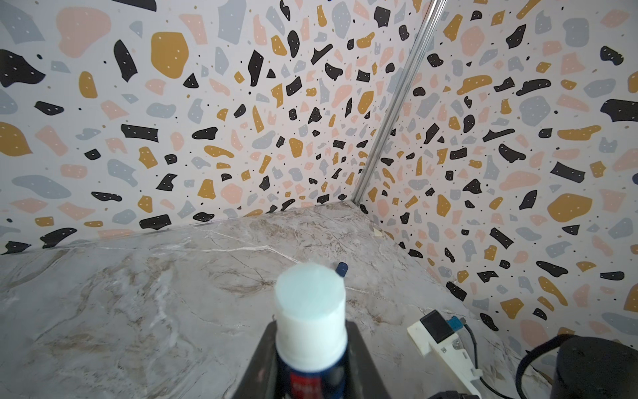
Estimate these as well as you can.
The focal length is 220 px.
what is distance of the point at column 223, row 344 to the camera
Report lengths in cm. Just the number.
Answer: 36
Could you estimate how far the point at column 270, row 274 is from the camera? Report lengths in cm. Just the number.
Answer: 49
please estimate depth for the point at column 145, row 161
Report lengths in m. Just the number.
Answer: 0.43
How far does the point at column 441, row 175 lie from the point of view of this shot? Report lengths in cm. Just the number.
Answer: 67
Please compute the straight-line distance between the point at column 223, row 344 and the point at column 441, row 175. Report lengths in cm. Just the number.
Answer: 68
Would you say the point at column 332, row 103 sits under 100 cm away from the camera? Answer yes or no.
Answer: Yes.
